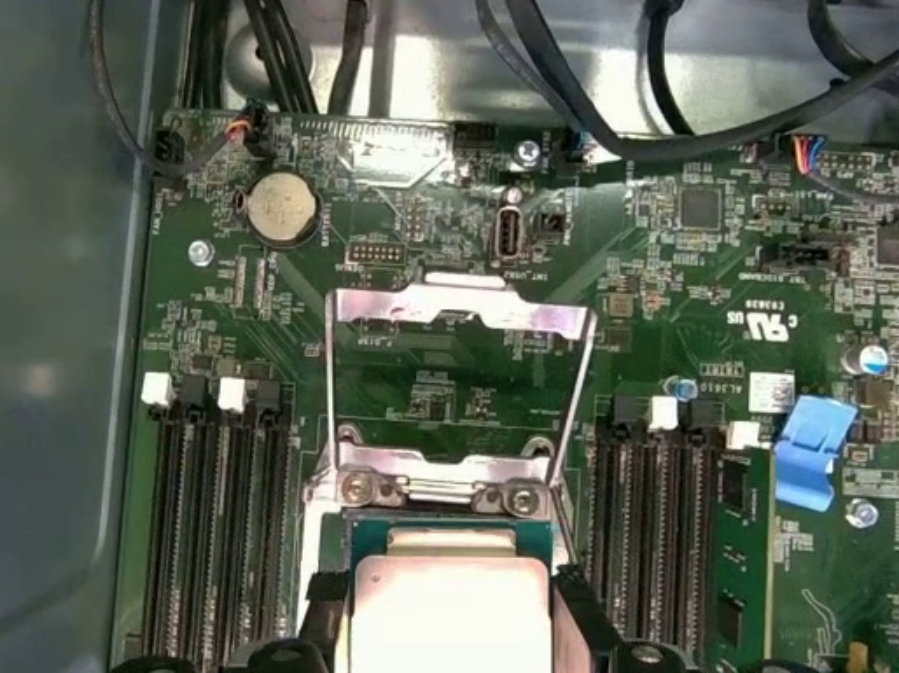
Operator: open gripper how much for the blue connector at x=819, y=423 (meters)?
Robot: 0.016m
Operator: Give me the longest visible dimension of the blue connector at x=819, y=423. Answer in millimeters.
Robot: 31mm
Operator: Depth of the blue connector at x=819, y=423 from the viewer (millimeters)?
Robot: 192mm
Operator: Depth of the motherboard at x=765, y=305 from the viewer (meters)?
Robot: 0.201m
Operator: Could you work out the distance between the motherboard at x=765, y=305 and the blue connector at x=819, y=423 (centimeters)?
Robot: 3.6cm
